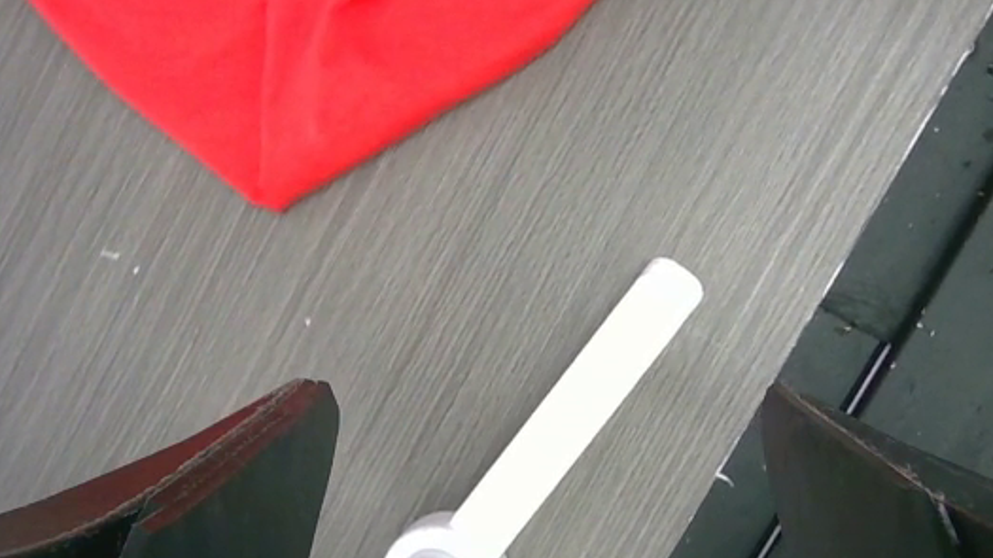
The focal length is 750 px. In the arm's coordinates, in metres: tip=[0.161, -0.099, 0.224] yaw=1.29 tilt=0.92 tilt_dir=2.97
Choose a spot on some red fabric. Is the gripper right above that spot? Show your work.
Red fabric: at (290, 8)
Where the gripper would land: (610, 366)
Offset right in the image ≈ -0.155 m
Offset up in the image ≈ 0.174 m
Image right, in the arm's axes = (cos(yaw), sin(yaw)) = (cos(1.29), sin(1.29)) = (0.277, 0.961)
Image up, in the arm's axes = (-sin(yaw), cos(yaw)) = (-0.961, 0.277)
Move = offset right × image right + offset up × image up = -0.155 × (0.277, 0.961) + 0.174 × (-0.961, 0.277) = (-0.210, -0.101) m
New position = tip + move = (0.161, -0.099) + (-0.210, -0.101) = (-0.049, -0.200) m
Distance to move = √((-0.210)² + (-0.101)²) = 0.233 m
Lined up (within 0.02 m)? 0.233 ≥ 0.02, so no
